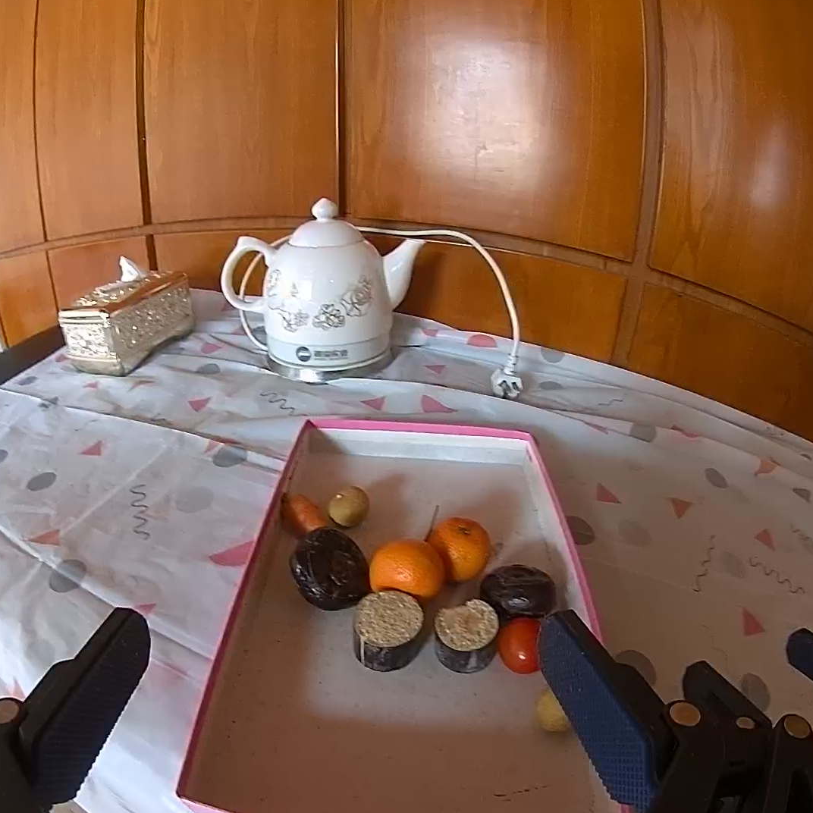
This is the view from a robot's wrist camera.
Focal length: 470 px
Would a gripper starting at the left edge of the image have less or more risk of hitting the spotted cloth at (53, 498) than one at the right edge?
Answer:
more
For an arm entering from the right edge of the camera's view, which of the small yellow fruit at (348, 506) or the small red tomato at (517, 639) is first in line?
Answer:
the small red tomato
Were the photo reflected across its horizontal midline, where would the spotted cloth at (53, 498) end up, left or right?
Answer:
left
